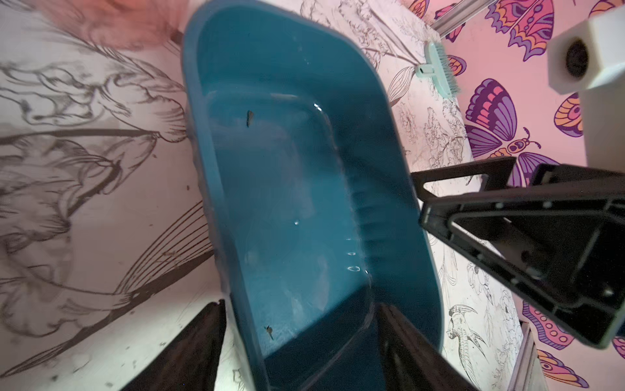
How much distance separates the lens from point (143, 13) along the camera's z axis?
0.149 metres

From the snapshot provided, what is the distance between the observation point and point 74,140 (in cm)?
11.7

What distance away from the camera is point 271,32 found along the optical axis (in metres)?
0.147

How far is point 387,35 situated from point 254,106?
1.078 ft

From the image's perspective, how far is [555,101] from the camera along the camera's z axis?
0.455 meters

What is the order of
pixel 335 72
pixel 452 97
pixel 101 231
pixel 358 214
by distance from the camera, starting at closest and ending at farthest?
pixel 101 231, pixel 335 72, pixel 358 214, pixel 452 97

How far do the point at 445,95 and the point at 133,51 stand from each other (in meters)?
0.549

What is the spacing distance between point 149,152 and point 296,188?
0.350 ft

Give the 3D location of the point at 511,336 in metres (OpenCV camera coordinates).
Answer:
(0.436, 0.278, 0.451)

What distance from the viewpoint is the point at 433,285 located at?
0.182 m

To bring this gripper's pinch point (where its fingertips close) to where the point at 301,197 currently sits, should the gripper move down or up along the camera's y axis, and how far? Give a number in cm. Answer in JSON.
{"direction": "up", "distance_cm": 4.6}

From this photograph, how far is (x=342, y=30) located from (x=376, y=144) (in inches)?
7.35

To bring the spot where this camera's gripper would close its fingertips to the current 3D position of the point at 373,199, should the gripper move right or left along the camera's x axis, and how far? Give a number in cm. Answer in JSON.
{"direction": "right", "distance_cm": 6.9}

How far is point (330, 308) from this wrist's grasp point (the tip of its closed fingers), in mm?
105

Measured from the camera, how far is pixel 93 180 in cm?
11.8

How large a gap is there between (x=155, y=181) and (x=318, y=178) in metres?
0.129

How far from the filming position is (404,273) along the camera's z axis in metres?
0.198

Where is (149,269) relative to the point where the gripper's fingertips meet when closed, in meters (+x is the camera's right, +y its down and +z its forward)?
(-0.087, -0.009, 0.029)

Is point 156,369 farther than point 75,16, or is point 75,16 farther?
point 75,16

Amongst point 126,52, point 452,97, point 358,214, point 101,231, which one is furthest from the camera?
point 452,97

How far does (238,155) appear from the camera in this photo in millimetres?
165

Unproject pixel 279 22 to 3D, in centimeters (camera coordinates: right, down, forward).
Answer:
(-1.5, -10.3, 14.2)

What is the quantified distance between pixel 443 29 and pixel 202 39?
701mm

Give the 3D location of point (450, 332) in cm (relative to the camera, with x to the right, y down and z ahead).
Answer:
(21.1, 18.6, 30.9)

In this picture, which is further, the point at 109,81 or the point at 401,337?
the point at 109,81

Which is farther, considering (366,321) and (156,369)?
(366,321)

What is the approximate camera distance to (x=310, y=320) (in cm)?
17.5
